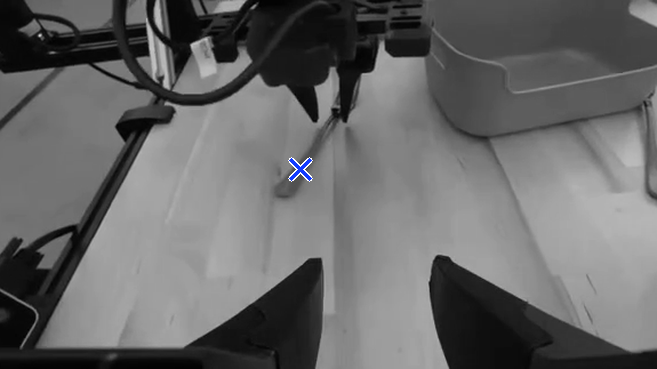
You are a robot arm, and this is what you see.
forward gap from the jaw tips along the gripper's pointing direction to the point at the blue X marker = 8.5 inches
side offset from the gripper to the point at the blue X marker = left 2.0 inches
